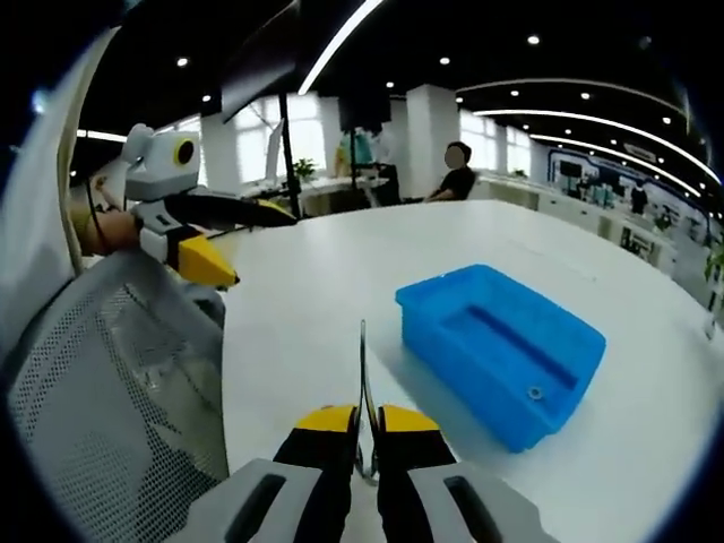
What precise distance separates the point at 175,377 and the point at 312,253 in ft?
1.09

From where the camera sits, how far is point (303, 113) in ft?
10.69

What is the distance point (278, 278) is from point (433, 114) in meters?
4.03

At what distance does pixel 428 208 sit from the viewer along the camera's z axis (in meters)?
0.78

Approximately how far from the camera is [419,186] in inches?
152.14

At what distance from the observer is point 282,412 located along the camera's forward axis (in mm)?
160

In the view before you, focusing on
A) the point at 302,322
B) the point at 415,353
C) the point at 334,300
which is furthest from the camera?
the point at 334,300

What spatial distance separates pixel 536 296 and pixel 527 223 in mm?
627

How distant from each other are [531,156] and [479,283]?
6715 millimetres

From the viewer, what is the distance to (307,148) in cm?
357.7

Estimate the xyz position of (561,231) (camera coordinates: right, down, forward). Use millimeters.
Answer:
(654, -195, 579)

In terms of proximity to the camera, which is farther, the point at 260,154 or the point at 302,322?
the point at 260,154

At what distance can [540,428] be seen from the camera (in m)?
0.09

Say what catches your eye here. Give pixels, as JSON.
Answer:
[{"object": "tweezers", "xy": [363, 362]}]

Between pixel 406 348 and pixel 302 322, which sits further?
pixel 302 322

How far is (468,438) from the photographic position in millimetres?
131

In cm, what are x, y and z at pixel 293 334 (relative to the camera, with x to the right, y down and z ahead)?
(-7.7, 4.7, 24.3)

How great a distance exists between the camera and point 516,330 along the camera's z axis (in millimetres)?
207
